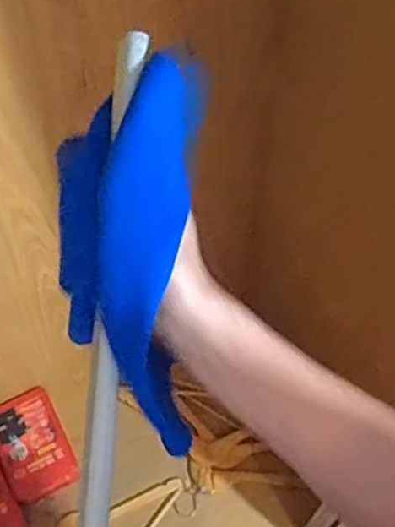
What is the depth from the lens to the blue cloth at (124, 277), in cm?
39.7
